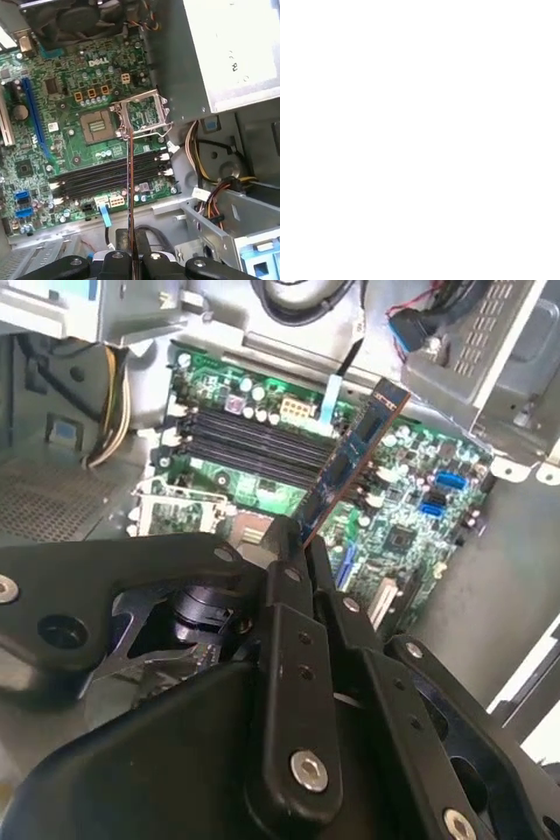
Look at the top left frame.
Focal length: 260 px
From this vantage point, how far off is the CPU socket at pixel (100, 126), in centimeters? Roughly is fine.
35
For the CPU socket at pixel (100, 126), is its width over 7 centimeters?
no
